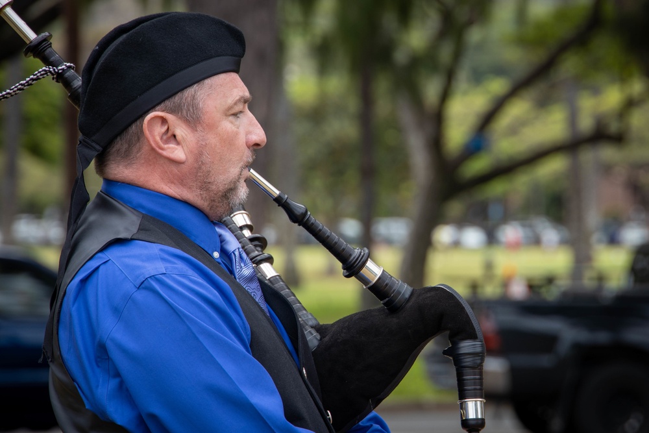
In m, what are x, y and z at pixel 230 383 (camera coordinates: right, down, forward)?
(-0.16, 0.28, 2.86)

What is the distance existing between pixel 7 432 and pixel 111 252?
9993mm

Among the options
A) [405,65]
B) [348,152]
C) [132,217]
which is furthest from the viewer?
[348,152]

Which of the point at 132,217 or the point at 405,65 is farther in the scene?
the point at 405,65

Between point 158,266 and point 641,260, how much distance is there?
1341 cm

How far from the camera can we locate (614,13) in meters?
22.9

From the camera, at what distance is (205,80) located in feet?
10.9

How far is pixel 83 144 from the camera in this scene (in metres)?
3.38

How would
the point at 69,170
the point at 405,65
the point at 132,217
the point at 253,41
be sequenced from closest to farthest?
the point at 132,217
the point at 253,41
the point at 69,170
the point at 405,65

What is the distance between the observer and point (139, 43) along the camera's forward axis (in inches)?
129

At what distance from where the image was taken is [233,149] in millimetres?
3430

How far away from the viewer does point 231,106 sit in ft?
11.1

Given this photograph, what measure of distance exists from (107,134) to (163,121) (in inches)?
4.6

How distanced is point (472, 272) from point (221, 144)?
54.1 m

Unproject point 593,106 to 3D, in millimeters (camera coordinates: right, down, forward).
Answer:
(9973, -4066, 62062)

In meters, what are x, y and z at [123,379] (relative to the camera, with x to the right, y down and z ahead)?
(-0.34, 0.28, 2.86)

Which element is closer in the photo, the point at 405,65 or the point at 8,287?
the point at 8,287

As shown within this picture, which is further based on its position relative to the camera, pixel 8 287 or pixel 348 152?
pixel 348 152

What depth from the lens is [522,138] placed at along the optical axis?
2886 inches

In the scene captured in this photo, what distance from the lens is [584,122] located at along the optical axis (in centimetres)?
6719

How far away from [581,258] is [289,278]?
8.28 metres

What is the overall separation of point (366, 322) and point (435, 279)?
152 feet

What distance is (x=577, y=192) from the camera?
155ft
